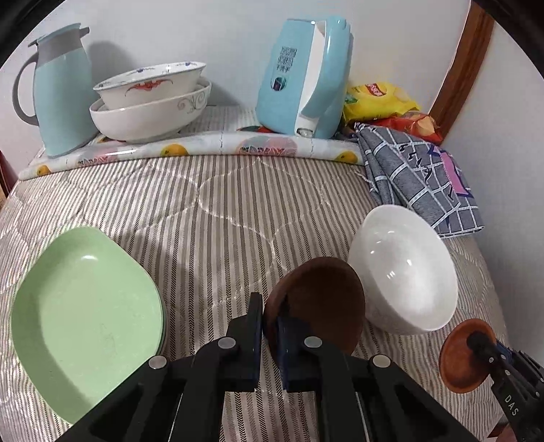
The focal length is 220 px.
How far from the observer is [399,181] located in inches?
9.95

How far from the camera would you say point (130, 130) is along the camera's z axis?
0.746ft

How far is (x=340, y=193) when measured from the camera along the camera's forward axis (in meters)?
0.283

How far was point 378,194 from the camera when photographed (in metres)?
0.292

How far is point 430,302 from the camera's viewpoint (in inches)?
6.46

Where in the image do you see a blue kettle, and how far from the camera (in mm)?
(304, 78), 263 mm

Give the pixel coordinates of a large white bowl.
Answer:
[405, 270]

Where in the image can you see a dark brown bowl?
(322,302)

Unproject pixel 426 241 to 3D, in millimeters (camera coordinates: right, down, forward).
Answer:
(162, 17, 191)

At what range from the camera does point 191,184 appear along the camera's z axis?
24.6 centimetres

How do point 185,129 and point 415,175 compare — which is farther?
point 185,129

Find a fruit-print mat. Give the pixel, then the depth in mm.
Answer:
[199, 151], 270 mm

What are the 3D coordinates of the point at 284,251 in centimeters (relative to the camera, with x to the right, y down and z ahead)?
(1.2, 2.9, 21.1)

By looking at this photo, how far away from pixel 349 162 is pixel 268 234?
192mm

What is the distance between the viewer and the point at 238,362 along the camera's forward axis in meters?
0.066

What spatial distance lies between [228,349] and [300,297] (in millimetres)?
67

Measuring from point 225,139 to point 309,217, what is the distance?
0.146 m

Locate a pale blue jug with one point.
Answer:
[59, 89]

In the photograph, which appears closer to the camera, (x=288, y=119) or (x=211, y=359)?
(x=211, y=359)

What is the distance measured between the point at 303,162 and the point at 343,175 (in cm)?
6.0

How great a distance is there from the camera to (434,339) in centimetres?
17.2
